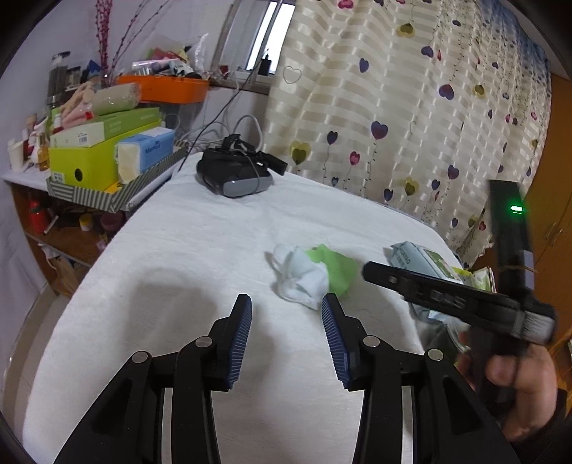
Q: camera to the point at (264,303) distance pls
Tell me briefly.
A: Depth: 231 millimeters.
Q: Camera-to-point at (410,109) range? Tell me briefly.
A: Depth: 531 millimeters.
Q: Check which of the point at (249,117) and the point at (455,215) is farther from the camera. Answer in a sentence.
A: It's the point at (455,215).
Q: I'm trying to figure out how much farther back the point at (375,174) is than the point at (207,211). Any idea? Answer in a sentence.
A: It's 397 millimeters deeper.
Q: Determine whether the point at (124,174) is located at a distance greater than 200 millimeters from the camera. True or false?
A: True
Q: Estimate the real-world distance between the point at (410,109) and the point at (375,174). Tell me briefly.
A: Just about 278 millimeters.
